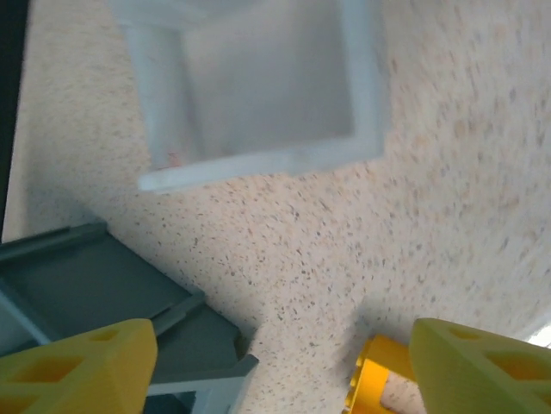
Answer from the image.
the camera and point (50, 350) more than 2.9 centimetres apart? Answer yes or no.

yes

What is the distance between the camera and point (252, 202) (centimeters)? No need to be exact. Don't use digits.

twenty-six centimetres

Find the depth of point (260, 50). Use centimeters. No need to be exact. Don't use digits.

twenty-three centimetres

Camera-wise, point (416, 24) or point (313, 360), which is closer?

point (416, 24)

